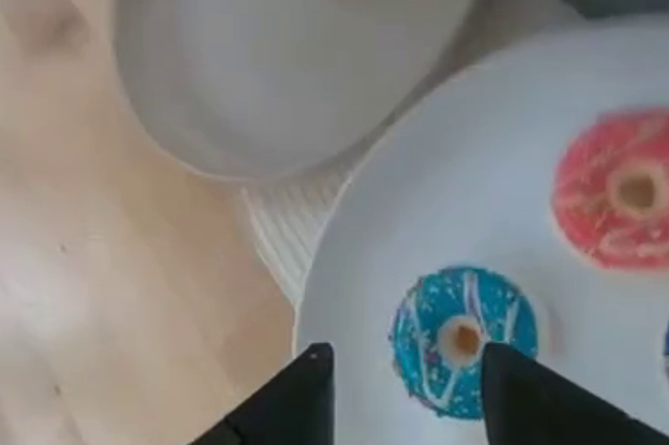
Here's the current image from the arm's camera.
Input: How far is the white plate at pixel column 599, row 357 in front of your fingers, counting only the direction they point?
A: 2.2 inches
B: 4.1 inches
C: 14.4 inches
D: 7.7 inches
Output: A
Input: how far left or right do the fingers have to go to be in line with the white plate at pixel column 599, row 357
A: right 2.3 inches
B: left 2.3 inches
Output: A
